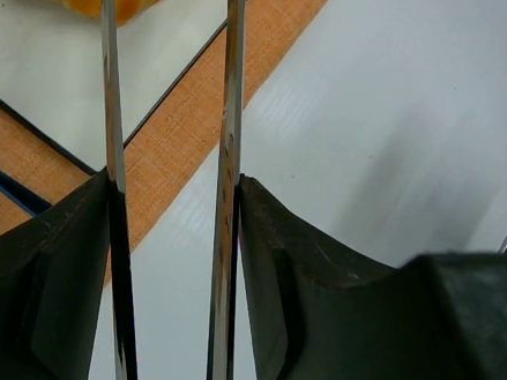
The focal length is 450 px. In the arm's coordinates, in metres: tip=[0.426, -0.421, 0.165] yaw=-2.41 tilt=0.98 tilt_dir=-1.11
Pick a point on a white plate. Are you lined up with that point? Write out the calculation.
White plate: pixel (32, 53)
Going straight down, the gripper lands at: (100, 172)
Offset right in the image ≈ -0.040 m
Offset up in the image ≈ 0.065 m
Image right, in the arm's axes = (cos(yaw), sin(yaw)) = (cos(-2.41), sin(-2.41)) = (-0.744, -0.668)
Image up, in the arm's axes = (-sin(yaw), cos(yaw)) = (0.668, -0.744)
Move = offset right * image right + offset up * image up = -0.040 * (-0.744, -0.668) + 0.065 * (0.668, -0.744) = (0.073, -0.022) m
Goal = tip + move = (0.426, -0.421) + (0.073, -0.022) = (0.499, -0.443) m
Length of the move = sqrt(0.073^2 + (-0.022)^2) = 0.076 m
Lined up (within 0.02 m)? 0.076 >= 0.02, so no
